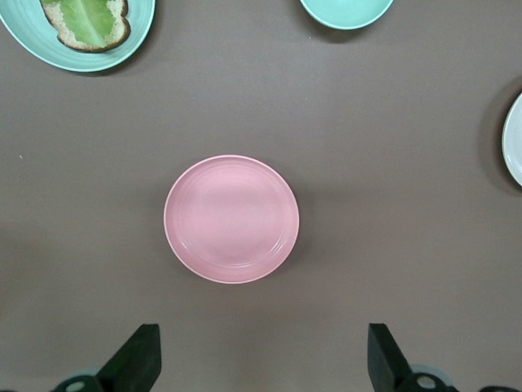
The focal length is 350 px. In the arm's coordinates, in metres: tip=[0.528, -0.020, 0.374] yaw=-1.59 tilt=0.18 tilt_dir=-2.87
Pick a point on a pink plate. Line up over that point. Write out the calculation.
Pink plate: pixel (231, 215)
Spot straight below the gripper: (267, 176)
Gap right in the picture ≈ -0.057 m
Gap up in the picture ≈ -0.060 m
Picture right, in the arm's axes = (cos(yaw), sin(yaw)) = (cos(-1.59), sin(-1.59)) = (-0.019, -1.000)
Picture up, in the arm's axes = (-sin(yaw), cos(yaw)) = (1.000, -0.019)
Move = gap right × picture right + gap up × picture up = -0.057 × (-0.019, -1.000) + (-0.060) × (1.000, -0.019) = (-0.059, 0.058) m
Goal = tip + move = (0.528, -0.020) + (-0.059, 0.058) = (0.469, 0.038) m
Length of the move = √((-0.059)² + 0.058²) = 0.083 m
Lined up before the move (within 0.02 m)? 0.083 ≥ 0.02, so no
